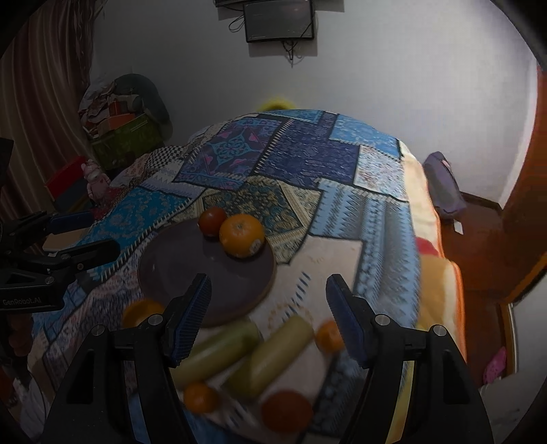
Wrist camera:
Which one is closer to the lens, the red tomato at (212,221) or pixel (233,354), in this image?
Pixel (233,354).

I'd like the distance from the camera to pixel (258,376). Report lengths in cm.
16 cm.

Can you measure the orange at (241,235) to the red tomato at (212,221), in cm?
6 cm.

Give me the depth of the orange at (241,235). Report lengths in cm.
28 cm.

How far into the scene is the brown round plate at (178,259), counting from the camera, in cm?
29 cm.

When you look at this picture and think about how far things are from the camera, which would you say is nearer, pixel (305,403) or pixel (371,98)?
Pixel (305,403).

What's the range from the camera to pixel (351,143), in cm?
46 cm.

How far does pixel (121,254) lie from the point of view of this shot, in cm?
30 cm.

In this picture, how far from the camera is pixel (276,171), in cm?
43 cm.

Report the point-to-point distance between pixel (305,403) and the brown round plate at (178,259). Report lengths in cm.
25 cm.

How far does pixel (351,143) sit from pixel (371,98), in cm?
90 cm.

